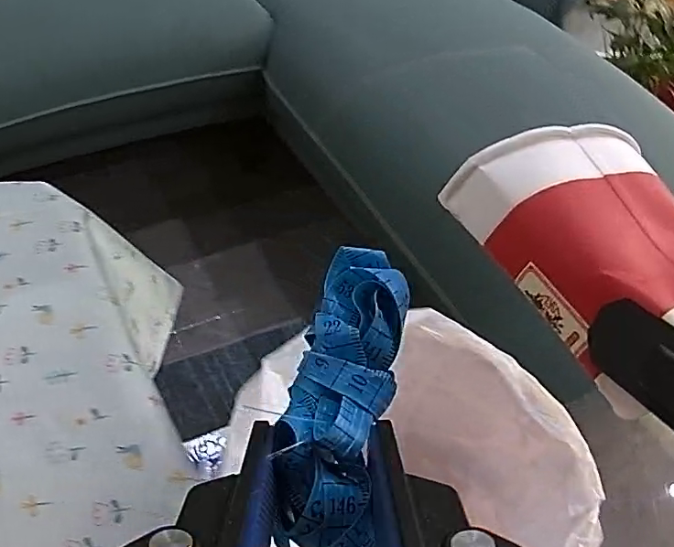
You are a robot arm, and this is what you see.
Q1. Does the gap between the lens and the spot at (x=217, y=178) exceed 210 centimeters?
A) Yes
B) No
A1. B

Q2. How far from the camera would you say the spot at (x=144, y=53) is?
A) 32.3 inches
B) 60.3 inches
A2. A

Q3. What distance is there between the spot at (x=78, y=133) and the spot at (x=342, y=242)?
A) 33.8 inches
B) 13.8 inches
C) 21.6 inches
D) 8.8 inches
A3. C

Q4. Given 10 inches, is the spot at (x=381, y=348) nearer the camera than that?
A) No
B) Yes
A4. B

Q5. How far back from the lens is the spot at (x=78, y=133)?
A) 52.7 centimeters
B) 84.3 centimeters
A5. B

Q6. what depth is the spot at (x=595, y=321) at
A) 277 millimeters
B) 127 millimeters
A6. B

